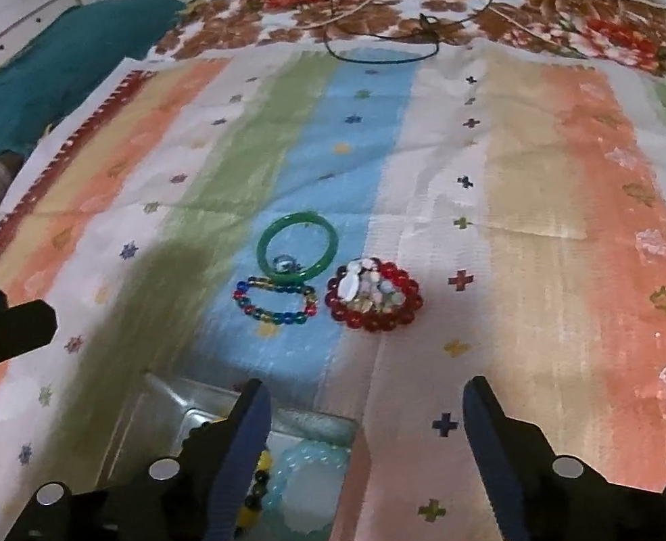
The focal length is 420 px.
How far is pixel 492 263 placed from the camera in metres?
0.316

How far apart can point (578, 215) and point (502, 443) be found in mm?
328

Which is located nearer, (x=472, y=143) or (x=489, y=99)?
(x=472, y=143)

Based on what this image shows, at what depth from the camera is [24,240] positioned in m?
0.462

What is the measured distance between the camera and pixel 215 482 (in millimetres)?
74

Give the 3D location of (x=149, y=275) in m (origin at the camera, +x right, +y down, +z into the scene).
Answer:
(-0.177, 0.003, 0.374)

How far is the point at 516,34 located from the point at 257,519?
2.516 ft

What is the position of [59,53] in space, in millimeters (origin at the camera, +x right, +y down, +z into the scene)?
(-599, -467, 659)

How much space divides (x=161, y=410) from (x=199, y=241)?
7.50 inches

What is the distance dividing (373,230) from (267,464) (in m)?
0.212

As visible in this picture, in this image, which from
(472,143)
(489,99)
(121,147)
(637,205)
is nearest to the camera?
(637,205)

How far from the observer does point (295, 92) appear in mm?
547

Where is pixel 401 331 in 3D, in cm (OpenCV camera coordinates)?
(4.9, 4.4, 29.5)

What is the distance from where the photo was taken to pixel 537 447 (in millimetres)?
76

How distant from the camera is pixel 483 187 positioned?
1.214ft

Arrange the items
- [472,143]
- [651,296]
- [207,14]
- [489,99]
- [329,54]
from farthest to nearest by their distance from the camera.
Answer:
[207,14], [329,54], [489,99], [472,143], [651,296]

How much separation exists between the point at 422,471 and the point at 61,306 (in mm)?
376

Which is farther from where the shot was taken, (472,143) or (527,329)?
(472,143)

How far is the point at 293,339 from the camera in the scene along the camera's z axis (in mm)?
310

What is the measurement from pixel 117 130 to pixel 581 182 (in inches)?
26.42

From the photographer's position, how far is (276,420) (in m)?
0.238

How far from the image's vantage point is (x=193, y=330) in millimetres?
328

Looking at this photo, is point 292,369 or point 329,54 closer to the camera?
point 292,369
